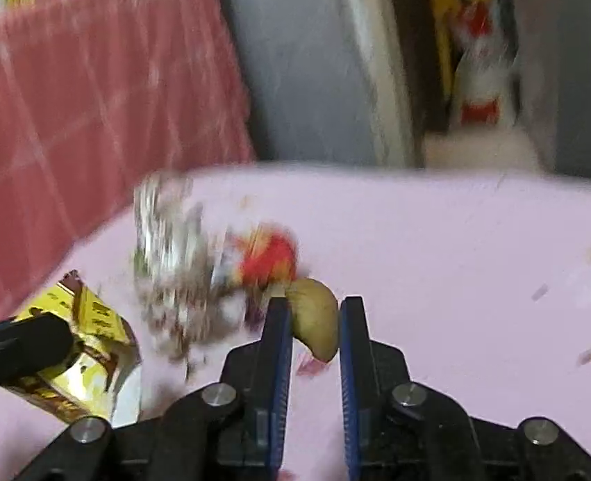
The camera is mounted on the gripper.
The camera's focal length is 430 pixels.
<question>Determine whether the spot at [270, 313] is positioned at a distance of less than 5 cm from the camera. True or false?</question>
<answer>False</answer>
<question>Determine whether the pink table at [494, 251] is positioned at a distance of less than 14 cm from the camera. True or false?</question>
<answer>False</answer>
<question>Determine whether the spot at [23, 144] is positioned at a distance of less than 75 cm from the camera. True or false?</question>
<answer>True</answer>
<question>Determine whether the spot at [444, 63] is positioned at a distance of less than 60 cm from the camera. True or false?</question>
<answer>False</answer>
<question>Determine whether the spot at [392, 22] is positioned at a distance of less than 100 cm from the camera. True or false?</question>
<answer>True</answer>
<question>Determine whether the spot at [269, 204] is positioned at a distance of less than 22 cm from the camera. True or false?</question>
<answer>False</answer>
